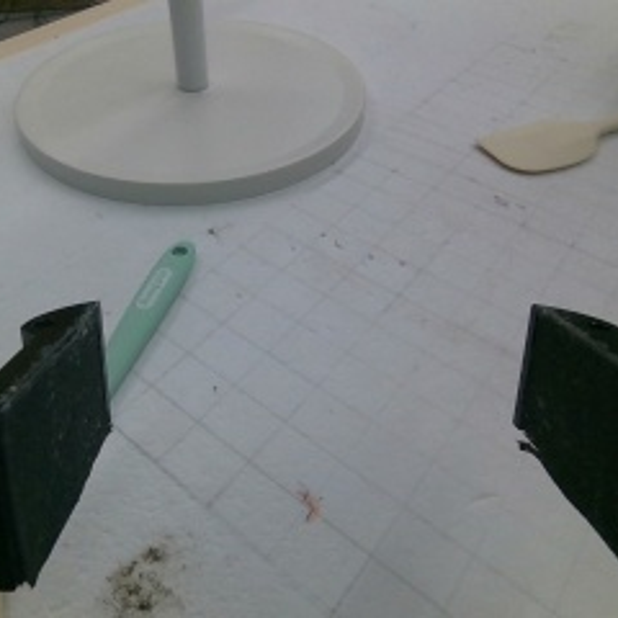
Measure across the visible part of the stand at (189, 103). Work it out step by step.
Physical size ≈ 20.4 cm
Endpoints: (16, 103), (364, 103)
Apparent size = 364 − 16 = 348 px
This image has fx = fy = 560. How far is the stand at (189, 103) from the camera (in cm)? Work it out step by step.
Depth = focal length × physical size ÷ apparent size = 560 × 20.4 ÷ 348 = 32.8 cm
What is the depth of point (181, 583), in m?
0.160
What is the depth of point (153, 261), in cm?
25.1
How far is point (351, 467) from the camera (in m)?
0.185
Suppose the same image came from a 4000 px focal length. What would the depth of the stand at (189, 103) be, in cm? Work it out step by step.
Depth = focal length × physical size ÷ apparent size = 4000 × 20.4 ÷ 348 = 234.5 cm
